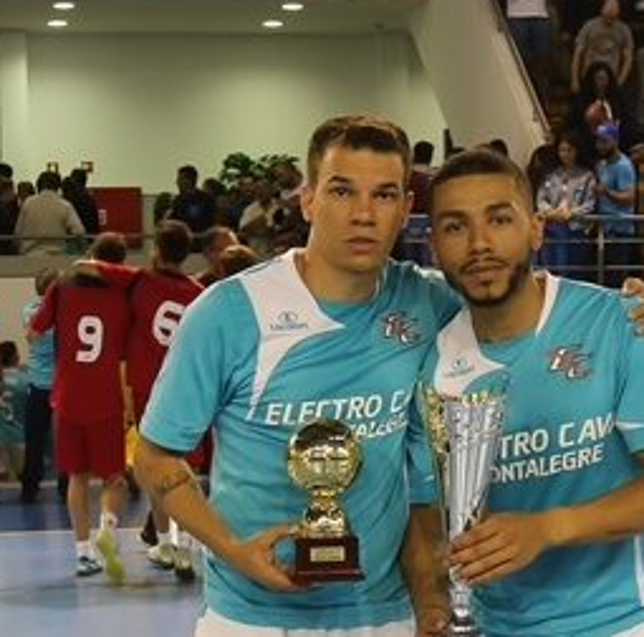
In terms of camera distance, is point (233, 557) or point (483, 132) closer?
point (233, 557)

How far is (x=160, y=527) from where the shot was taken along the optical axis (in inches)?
482

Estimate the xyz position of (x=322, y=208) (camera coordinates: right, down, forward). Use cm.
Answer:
(0, -20, 396)

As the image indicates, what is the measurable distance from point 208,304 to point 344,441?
15.5 inches

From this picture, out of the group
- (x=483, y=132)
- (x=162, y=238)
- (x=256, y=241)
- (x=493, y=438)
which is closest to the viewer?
(x=493, y=438)

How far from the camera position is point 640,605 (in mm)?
3838

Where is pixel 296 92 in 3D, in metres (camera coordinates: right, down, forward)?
(-0.32, -2.91, 27.44)

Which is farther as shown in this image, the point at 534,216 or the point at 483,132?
the point at 483,132

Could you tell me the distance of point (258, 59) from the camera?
90.1ft

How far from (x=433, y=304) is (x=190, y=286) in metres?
7.25

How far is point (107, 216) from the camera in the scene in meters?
26.0

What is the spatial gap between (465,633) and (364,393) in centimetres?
54

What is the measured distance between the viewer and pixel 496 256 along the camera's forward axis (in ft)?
12.3

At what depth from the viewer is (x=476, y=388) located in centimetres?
383

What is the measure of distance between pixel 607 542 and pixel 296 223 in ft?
44.3

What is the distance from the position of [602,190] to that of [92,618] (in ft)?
28.3

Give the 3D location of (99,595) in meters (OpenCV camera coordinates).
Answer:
(-1.18, 1.47, 11.11)

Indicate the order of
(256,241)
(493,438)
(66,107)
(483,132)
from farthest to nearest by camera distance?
1. (66,107)
2. (483,132)
3. (256,241)
4. (493,438)

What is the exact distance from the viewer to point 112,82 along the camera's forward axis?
27.2 meters

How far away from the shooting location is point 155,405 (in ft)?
13.1

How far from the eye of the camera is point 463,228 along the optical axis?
3.79m

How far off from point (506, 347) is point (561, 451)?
22 centimetres
